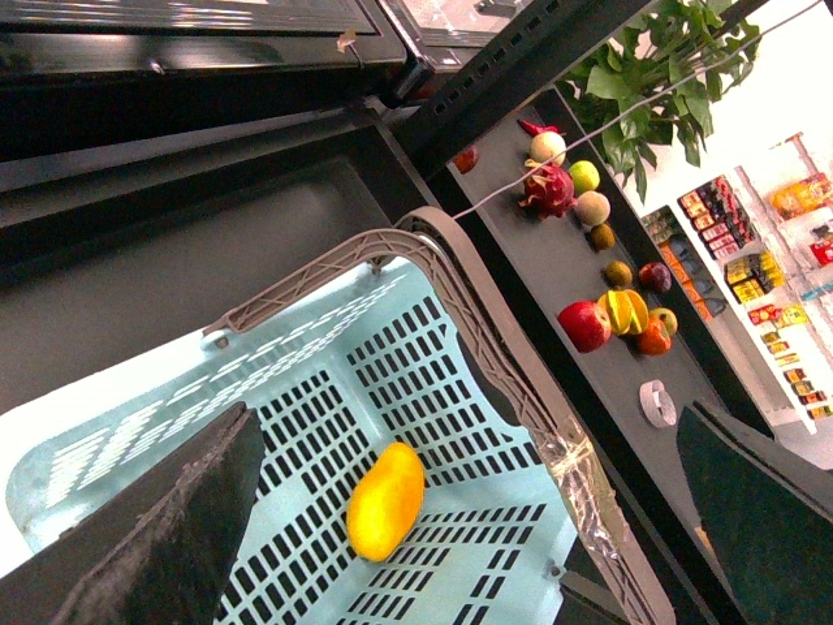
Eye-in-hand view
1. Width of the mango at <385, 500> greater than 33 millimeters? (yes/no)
Yes.
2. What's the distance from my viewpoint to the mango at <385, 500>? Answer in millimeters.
506 millimeters.
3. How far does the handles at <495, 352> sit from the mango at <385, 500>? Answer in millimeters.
307 millimeters.
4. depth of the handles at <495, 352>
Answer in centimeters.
25 centimeters.
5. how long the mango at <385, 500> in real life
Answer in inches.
4 inches.
